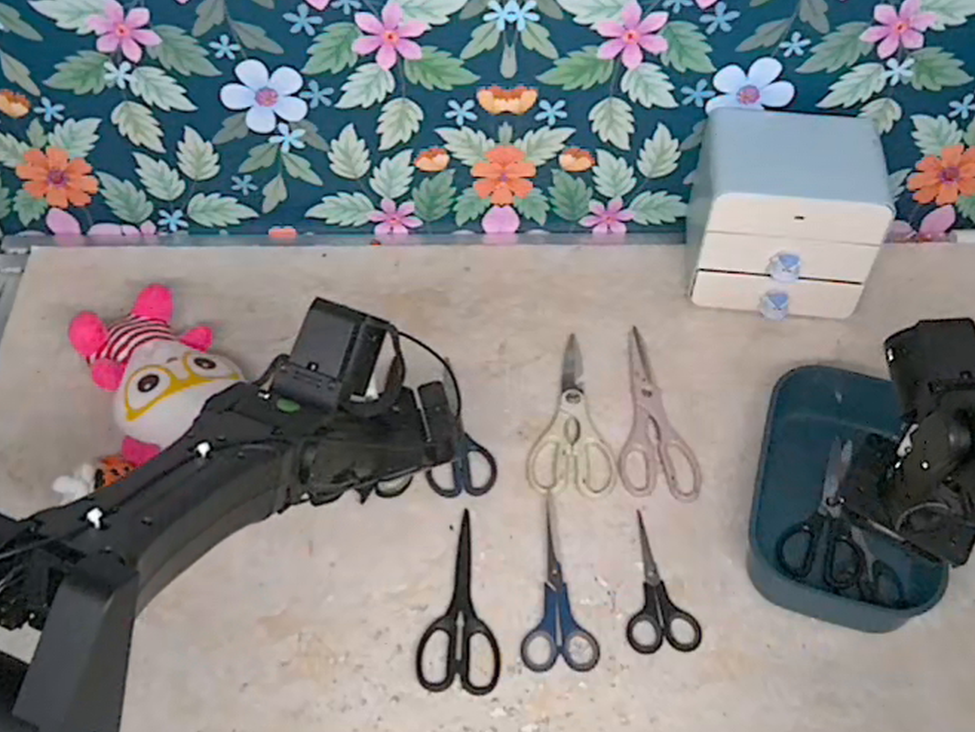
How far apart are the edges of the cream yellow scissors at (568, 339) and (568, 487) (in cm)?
16.8
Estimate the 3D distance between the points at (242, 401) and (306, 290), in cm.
49.9
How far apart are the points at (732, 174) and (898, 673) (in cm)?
48.4
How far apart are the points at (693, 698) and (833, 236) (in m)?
0.480
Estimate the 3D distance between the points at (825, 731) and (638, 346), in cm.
41.1
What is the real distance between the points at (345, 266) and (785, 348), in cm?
48.9
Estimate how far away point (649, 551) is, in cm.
98.5
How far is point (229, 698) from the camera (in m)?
0.908
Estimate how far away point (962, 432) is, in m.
0.668
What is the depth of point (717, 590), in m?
0.961
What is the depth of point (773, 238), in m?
1.095
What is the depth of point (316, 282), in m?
1.201
